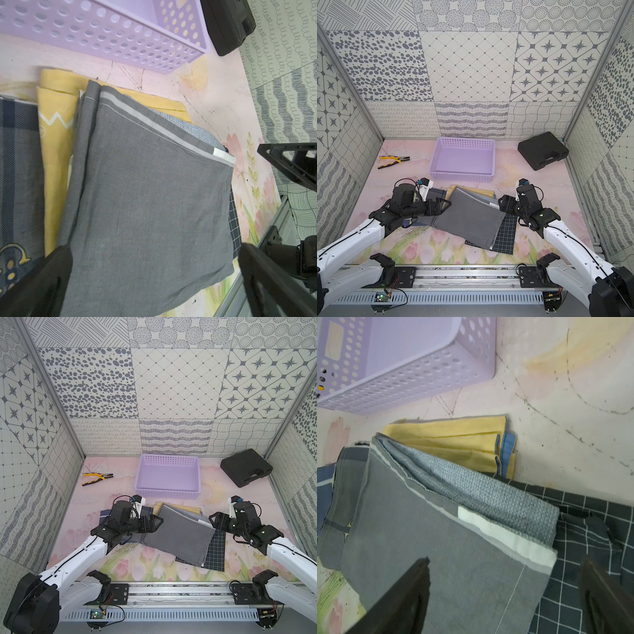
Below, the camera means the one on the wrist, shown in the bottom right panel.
From the fingertips, the distance to the yellow folded cloth at (452, 436) comes to 19 centimetres.
The approach-axis offset between the TCP and the blue-grey woven cloth at (481, 493) is 8 centimetres.
